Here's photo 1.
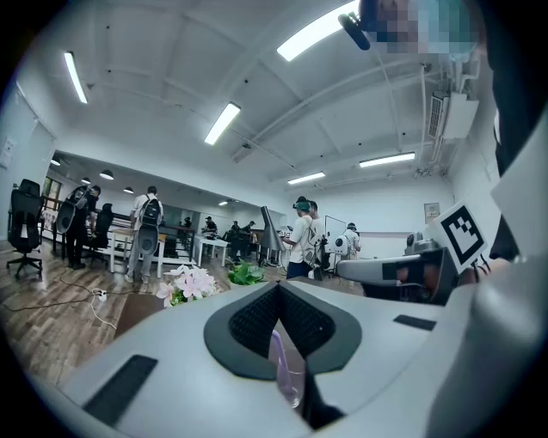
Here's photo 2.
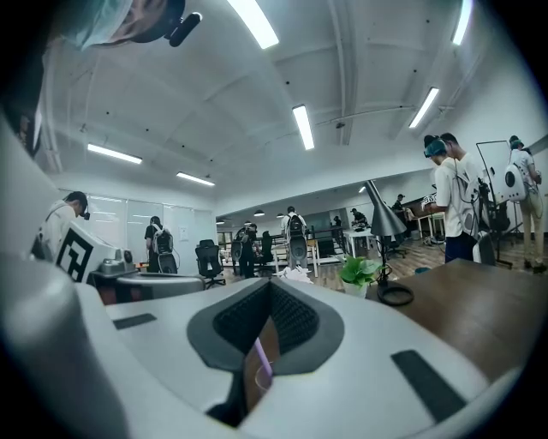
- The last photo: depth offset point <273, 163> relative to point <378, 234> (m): 3.70
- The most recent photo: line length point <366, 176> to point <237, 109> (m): 3.59
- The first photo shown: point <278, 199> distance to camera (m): 5.07
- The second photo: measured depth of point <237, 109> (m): 2.22
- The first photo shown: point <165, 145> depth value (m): 2.45
